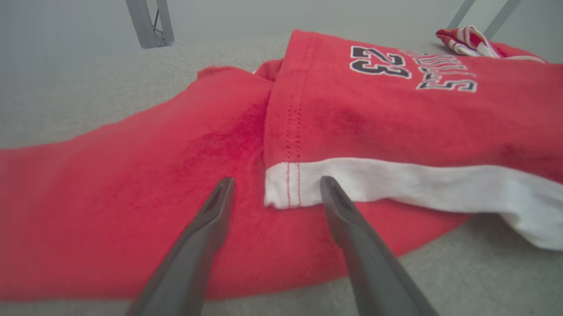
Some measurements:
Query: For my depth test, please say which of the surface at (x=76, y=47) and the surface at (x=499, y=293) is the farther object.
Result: surface at (x=76, y=47)
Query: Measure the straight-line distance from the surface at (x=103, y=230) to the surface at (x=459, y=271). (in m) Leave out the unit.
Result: 0.181
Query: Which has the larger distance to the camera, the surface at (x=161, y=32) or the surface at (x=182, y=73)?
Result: surface at (x=161, y=32)
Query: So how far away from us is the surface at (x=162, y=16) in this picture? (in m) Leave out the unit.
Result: 0.424
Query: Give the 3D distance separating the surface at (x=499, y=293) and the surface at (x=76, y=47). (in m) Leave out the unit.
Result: 0.654
